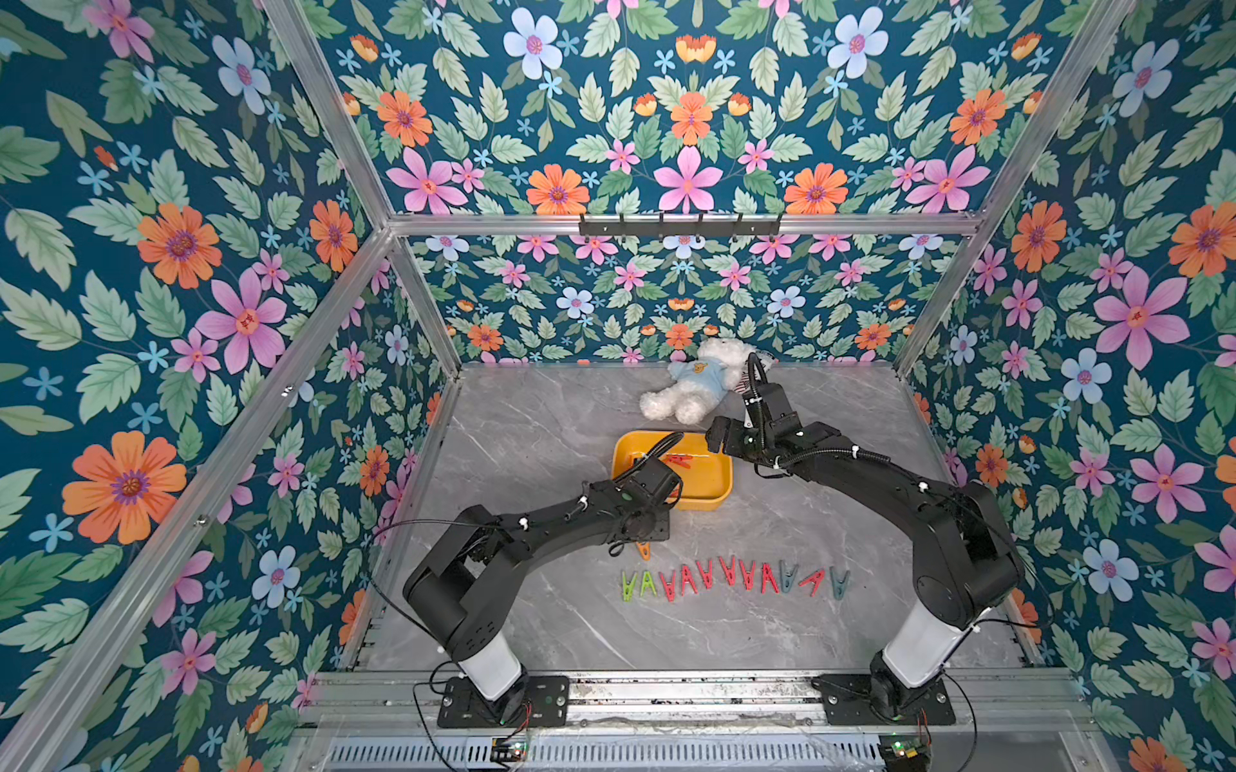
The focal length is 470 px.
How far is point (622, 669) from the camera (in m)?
0.799
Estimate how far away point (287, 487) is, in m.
0.735
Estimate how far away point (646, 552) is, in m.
0.901
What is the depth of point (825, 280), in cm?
108.1
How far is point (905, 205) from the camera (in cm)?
93.7
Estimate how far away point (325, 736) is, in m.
0.734
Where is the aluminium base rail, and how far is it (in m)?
(330, 704), 0.766 m
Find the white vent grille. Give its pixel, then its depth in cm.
(803, 749), 71.7 cm
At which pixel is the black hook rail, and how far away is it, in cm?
(623, 229), 93.6 cm
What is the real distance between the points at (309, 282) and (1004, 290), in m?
1.258
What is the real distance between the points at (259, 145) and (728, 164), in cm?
72.9
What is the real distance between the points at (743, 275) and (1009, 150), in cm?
51.9
